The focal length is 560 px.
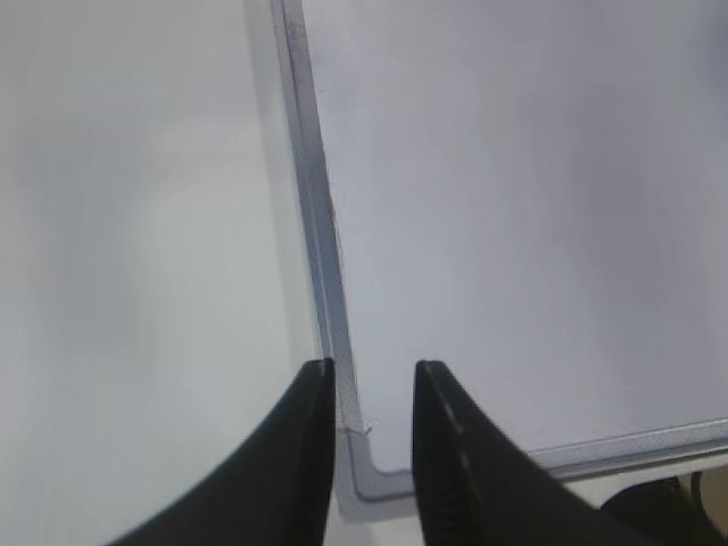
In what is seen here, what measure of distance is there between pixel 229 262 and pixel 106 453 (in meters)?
0.12

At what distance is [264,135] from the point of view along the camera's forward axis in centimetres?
34.0

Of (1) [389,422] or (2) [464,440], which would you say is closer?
(2) [464,440]

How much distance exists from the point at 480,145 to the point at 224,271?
0.560 feet

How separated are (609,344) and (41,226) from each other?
0.34 metres

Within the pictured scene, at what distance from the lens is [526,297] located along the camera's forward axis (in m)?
0.33

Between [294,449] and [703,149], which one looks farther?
[703,149]

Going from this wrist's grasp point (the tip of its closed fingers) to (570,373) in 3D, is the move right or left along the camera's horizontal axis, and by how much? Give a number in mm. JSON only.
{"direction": "right", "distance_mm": 117}

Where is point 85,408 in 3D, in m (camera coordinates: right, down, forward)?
(-0.156, 0.087, 0.317)

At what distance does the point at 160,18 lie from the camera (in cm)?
34.5

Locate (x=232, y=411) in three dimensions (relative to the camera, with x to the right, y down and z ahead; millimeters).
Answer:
(-75, 90, 321)

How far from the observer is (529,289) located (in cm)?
33.0

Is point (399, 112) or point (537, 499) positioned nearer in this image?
point (537, 499)

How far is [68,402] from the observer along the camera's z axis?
317mm

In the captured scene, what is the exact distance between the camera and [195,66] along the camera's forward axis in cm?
34.3

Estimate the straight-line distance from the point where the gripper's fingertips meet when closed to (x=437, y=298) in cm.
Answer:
21.1

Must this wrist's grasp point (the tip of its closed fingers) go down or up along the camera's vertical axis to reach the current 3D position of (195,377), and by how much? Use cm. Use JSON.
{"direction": "down", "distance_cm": 3.5}

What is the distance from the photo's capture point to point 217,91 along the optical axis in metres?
0.34

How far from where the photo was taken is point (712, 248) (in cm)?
33.9

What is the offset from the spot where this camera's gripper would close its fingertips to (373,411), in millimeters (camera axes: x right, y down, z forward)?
(3, 53, 197)

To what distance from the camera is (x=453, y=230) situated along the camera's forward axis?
1.088 ft

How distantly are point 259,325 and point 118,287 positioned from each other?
0.08 metres

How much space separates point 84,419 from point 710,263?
375 millimetres

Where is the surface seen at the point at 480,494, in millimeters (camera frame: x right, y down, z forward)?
(15, 30, 71)

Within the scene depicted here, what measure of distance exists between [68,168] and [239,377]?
15.8 centimetres
